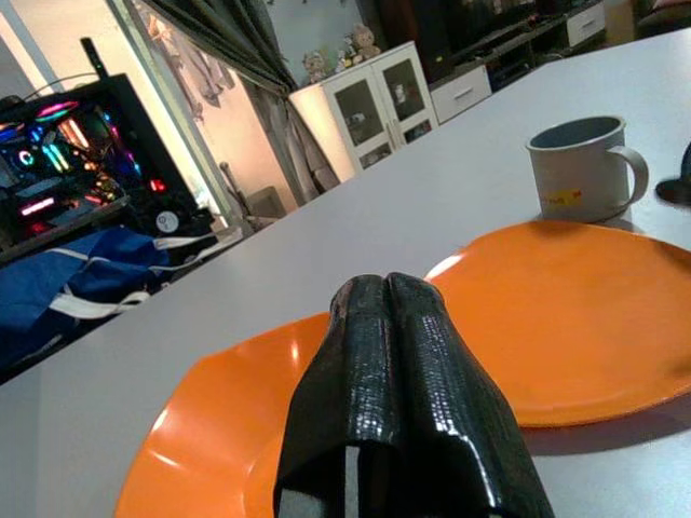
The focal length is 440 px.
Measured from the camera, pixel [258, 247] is 74.0 centimetres away.
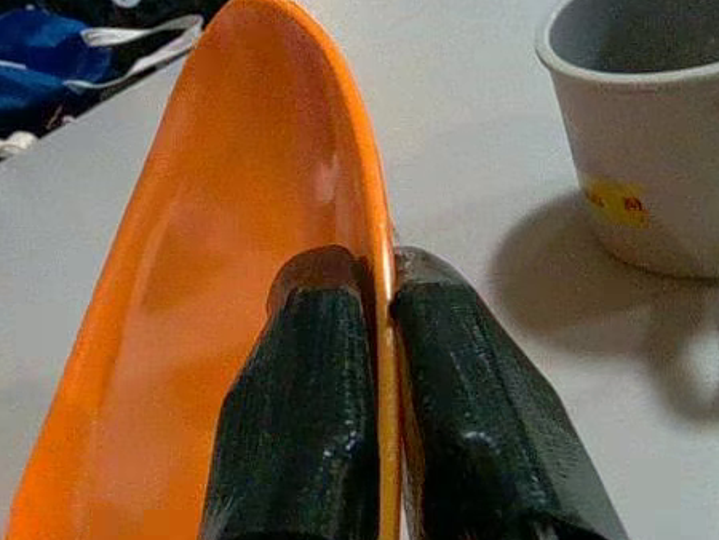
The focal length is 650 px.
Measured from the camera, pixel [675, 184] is 18.3 centimetres away.
